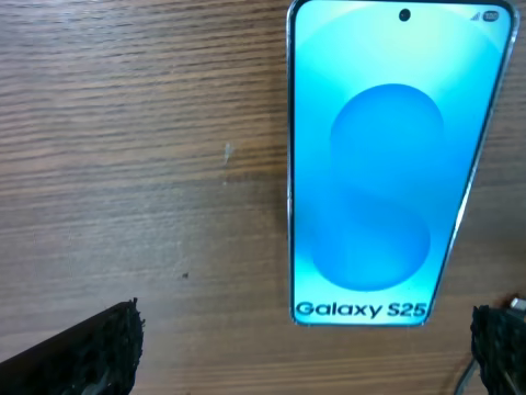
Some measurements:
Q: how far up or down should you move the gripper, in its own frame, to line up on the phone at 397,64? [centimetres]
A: up by 6.1
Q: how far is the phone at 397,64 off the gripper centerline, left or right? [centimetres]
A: right by 2.7
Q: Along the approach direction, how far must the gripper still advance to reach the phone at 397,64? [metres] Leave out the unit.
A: 0.050
